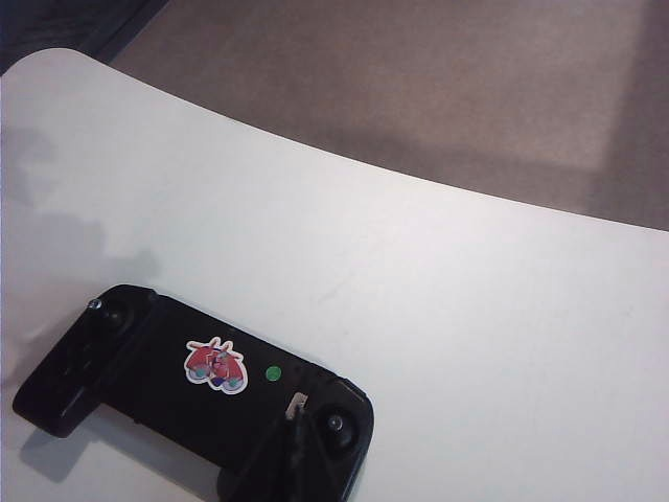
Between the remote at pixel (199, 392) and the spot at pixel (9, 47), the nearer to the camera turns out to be the remote at pixel (199, 392).
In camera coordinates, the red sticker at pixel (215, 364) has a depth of 30.7 cm.
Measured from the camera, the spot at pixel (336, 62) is 130.1 cm away.
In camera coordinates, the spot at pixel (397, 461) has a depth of 30.2 cm.
